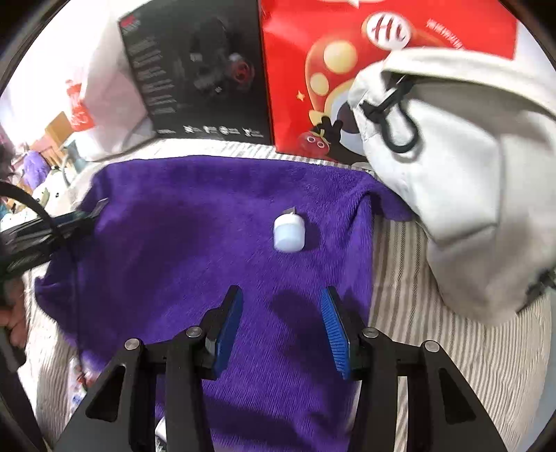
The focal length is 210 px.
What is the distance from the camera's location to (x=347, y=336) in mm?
76

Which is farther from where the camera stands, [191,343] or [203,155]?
[203,155]

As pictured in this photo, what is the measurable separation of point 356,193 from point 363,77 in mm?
87

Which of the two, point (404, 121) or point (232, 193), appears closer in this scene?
point (404, 121)

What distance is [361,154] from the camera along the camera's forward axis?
192 mm

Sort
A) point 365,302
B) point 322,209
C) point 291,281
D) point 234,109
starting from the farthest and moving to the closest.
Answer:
point 234,109 → point 322,209 → point 291,281 → point 365,302

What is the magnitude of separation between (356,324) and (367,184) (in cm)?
10.7

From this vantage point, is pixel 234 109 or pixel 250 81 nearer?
pixel 250 81

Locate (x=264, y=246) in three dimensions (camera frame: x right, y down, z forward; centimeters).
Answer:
(-1.5, 0.8, 17.1)

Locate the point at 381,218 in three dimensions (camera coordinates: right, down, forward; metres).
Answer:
(0.093, -0.017, 0.185)

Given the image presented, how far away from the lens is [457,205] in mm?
87

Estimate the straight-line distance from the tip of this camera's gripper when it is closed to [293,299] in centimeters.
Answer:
2.1

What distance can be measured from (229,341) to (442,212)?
0.413 ft

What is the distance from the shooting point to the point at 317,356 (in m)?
0.125

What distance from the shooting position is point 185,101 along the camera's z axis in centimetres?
21.8

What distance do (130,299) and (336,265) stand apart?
0.182 metres

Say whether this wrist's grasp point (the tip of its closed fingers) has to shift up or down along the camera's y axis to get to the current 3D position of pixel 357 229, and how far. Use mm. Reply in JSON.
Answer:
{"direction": "up", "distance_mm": 41}

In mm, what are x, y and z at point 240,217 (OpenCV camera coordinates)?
(-37, -17, 187)

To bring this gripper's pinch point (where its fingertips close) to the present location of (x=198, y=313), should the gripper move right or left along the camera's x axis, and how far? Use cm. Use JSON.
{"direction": "left", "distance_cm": 6.4}

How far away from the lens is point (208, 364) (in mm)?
64

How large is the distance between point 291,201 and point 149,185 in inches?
6.70

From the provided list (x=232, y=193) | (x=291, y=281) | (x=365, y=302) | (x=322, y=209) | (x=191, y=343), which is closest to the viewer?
(x=191, y=343)

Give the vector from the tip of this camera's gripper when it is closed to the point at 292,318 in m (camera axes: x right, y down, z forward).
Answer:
(0.006, 0.020, 0.011)

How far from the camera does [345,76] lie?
0.130m

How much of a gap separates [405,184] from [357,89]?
75mm

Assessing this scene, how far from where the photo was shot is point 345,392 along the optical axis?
0.352ft

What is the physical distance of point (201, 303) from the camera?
14.9 centimetres
